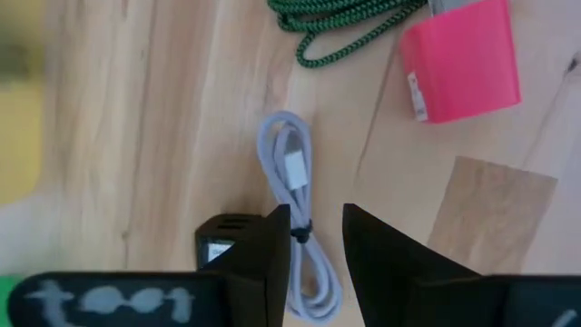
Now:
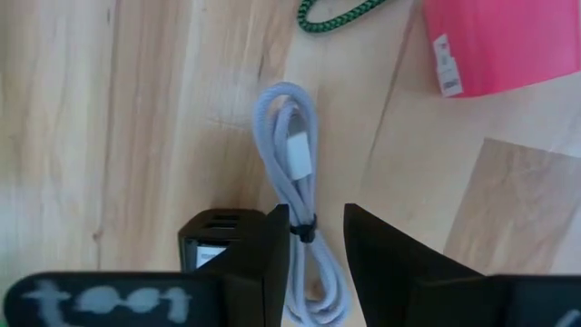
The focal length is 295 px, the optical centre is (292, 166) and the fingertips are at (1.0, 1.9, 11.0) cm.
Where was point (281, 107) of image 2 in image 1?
[280, 130]
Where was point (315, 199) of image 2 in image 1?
[310, 206]
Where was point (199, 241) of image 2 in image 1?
[212, 239]
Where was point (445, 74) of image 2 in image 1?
[417, 103]
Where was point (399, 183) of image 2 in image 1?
[384, 194]
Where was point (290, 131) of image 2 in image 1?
[288, 149]
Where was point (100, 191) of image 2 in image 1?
[129, 197]
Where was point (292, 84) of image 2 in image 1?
[290, 112]
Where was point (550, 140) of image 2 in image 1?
[513, 159]
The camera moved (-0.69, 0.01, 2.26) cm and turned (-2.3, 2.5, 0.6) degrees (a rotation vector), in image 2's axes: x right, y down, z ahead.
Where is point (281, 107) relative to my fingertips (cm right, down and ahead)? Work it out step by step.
Same point in image 1: (280, 130)
Lens distortion: small, but the point shifts too little to triangulate reliably
Depth ≈ 11.4 cm
Right of the camera = (x - centre x) * depth / focal length = (281 - 292) * 11.4 / 295 = -0.4 cm
Down from the camera = (y - centre y) * depth / focal length = (107 - 166) * 11.4 / 295 = -2.3 cm
Offset = (right, down, depth) - fingertips = (-0.4, -2.3, 11.4) - (1.0, 1.9, 11.0) = (-1.4, -4.2, 0.4) cm
Would the fingertips close on that exact spot? no
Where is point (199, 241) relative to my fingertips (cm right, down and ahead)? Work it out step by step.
Same point in image 1: (212, 239)
Lens distortion: small
Without the rotation = (212, 239) rotated by (2.3, -2.5, -0.6) degrees = (200, 228)
Shift in y = 228 - 241 = -13 px
Pixels from centre = 228 - 166 = 62 px
Depth = (focal length * move down - pixels from centre * move ahead) / shift = (295 * 0.01 - 62 * 2.26) / (-13) = (2.95 - 140.12) / (-13) = -137.17 / (-13) = 10.6 cm
Right of the camera = (x - centre x) * depth / focal length = (199 - 292) * 10.6 / 295 = -3.3 cm
Down from the camera = (y - centre y) * depth / focal length = (241 - 166) * 10.6 / 295 = 2.7 cm
Offset = (right, down, depth) - fingertips = (-3.3, 2.7, 10.6) - (1.0, 1.9, 11.0) = (-4.3, 0.8, -0.4) cm
Would the fingertips close on that exact spot? maybe
